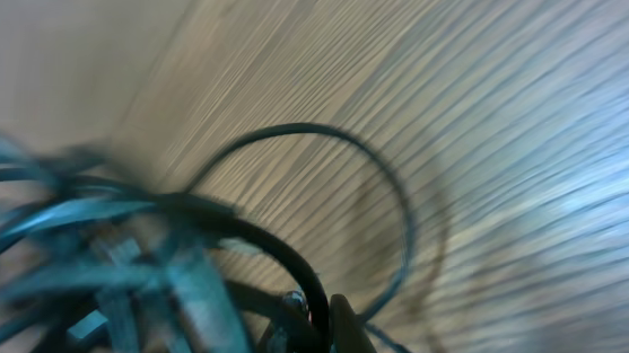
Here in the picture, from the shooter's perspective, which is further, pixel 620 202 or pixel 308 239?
pixel 308 239

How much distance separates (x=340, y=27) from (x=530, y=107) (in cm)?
14.5

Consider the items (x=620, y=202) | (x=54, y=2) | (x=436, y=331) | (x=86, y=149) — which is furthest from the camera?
(x=86, y=149)

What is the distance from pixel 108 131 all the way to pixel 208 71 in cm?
28.2

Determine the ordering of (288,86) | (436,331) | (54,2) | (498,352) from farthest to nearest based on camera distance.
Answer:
(54,2)
(288,86)
(436,331)
(498,352)

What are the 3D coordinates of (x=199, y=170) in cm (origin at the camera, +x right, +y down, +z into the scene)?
(-11.8, -0.6, 38.0)

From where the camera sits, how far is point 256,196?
0.31 m

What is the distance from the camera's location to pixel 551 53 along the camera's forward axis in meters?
0.17

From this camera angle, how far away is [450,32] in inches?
7.94

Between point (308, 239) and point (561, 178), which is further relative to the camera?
point (308, 239)

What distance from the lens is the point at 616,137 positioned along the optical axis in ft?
0.47

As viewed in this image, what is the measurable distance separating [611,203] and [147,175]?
468mm

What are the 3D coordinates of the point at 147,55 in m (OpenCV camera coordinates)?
(-0.218, -0.158, 0.484)

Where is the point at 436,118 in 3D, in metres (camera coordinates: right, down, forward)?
(0.068, -0.032, 0.201)

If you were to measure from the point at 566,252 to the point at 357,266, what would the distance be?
0.11 meters

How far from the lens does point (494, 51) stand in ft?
0.60

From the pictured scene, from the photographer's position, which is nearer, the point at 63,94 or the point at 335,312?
the point at 335,312

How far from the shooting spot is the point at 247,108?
33.2cm

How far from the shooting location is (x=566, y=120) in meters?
0.16

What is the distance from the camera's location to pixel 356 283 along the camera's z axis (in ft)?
0.74

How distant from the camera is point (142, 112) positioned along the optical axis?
0.51m

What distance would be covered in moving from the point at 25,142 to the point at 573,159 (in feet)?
2.20

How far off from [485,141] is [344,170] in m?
0.09
